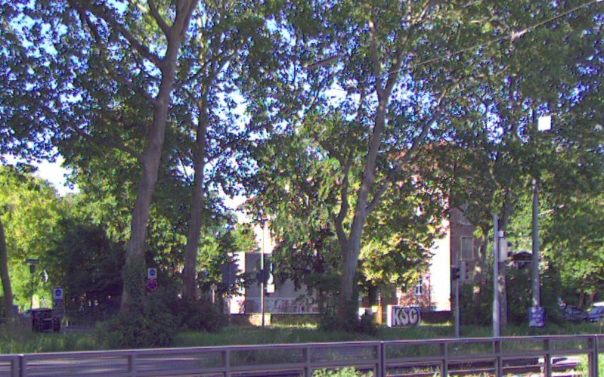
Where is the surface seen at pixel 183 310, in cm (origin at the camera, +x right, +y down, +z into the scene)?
(-459, 448, 2817)

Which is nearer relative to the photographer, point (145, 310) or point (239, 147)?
point (145, 310)

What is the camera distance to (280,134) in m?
36.0

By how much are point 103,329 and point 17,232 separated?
40102 millimetres

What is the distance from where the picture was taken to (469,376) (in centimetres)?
1445

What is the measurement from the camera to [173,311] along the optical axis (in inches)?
1081

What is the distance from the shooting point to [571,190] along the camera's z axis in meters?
45.7

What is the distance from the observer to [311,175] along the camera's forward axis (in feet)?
225

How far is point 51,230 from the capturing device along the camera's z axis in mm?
53231

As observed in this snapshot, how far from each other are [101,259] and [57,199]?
13578 mm

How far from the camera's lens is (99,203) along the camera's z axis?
1786 inches

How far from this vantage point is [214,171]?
31.5 m

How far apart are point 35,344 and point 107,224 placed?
3696 centimetres

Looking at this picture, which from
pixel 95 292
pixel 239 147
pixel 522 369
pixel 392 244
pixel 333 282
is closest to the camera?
pixel 522 369

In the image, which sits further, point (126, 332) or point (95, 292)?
point (95, 292)

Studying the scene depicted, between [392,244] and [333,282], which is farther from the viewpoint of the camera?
[392,244]

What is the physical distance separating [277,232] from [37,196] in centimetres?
1960

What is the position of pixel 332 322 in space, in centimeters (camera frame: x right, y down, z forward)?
(111, 494, 2861)

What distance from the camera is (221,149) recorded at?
31476 mm

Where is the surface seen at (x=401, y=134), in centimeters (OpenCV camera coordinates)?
(456, -240, 3746)

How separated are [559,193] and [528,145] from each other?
1214 cm

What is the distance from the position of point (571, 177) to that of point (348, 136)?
52.9 feet

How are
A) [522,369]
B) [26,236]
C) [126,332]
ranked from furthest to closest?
1. [26,236]
2. [126,332]
3. [522,369]
